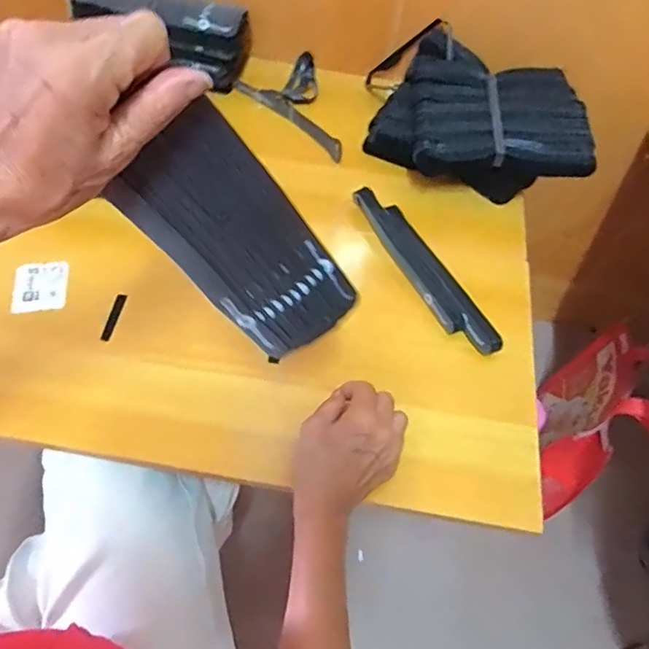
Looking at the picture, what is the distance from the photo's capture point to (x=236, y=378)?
0.532 metres

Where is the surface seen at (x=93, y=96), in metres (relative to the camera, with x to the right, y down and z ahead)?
(-0.093, -0.092, 0.224)

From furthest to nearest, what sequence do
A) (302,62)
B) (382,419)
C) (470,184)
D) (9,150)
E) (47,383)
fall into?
(302,62)
(470,184)
(47,383)
(382,419)
(9,150)

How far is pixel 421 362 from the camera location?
1.795ft

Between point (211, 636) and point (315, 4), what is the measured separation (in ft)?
2.465

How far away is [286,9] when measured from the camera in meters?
0.758

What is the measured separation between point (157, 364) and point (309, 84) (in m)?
0.449

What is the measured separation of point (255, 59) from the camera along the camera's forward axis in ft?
2.640

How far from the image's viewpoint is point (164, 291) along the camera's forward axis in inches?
21.78

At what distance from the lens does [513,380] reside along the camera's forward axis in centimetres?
52.8

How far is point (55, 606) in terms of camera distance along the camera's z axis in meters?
0.454

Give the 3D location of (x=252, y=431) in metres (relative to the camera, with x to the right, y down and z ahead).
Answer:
(-0.066, 0.098, 0.510)

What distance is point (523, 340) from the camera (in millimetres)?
549

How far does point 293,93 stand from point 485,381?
46.8 cm

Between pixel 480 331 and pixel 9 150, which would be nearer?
pixel 9 150

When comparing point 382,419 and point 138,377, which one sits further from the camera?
point 138,377

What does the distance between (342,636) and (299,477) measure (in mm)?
116

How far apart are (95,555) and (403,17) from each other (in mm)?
713

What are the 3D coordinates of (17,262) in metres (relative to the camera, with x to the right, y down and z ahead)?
(-0.306, -0.062, 0.555)

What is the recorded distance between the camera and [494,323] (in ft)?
1.826

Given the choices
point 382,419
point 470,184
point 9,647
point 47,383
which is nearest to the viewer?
point 9,647

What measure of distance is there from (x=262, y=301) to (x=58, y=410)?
255mm
